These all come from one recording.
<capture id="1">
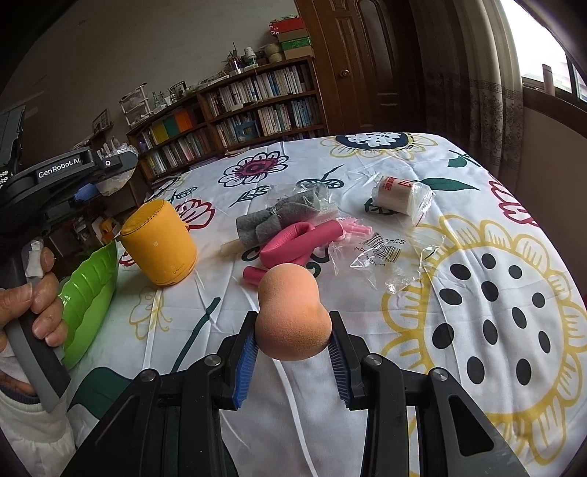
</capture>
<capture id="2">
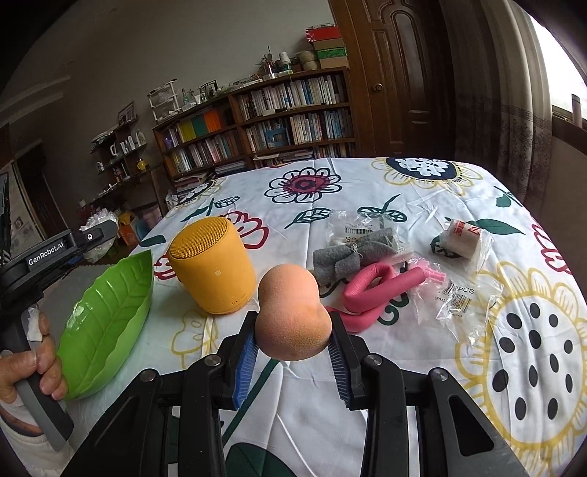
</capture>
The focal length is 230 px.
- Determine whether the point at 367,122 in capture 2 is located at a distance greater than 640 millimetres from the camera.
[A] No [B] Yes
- B
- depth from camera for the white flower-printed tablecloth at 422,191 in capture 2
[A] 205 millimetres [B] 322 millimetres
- B
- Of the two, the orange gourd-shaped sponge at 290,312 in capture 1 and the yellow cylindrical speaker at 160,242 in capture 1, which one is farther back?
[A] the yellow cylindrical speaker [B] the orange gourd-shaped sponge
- A
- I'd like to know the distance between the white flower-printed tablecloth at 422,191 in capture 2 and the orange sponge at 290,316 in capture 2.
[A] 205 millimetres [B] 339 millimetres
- B
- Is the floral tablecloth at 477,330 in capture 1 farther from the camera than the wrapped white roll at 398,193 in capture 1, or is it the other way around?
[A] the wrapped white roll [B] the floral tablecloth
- A
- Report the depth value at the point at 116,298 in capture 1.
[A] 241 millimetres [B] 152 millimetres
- A
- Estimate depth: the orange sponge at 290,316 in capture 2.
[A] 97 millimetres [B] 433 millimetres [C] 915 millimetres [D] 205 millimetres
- A
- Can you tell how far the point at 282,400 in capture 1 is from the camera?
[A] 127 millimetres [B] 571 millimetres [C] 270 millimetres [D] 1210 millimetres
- A
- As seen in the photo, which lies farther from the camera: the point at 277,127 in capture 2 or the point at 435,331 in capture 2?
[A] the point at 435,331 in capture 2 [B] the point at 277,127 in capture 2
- B
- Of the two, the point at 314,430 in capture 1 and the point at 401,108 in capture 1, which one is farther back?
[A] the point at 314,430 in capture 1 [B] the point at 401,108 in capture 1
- B
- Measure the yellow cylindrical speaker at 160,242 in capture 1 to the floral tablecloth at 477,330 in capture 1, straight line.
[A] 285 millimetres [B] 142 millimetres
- A
